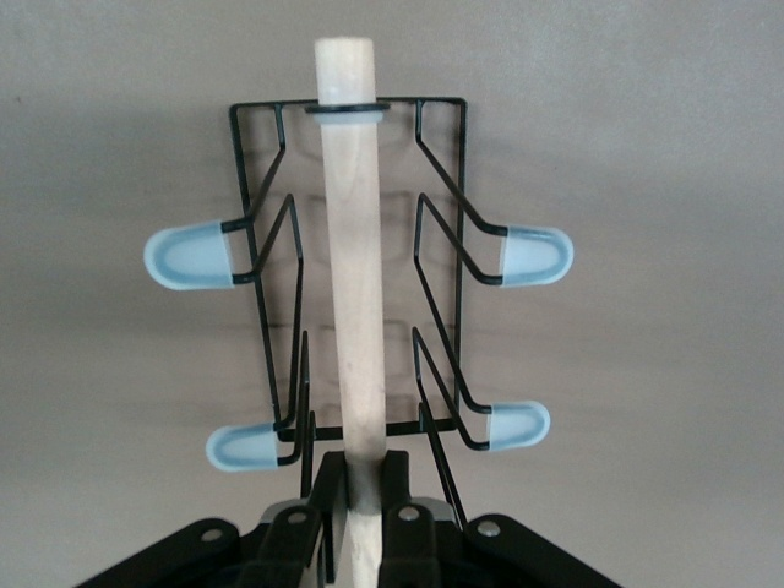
| estimated width of the grey-blue pegs at pixel [190, 257] (millimetres) | 25 |
| the grey-blue pegs at pixel [190, 257] camera range (millimetres) | 141 |
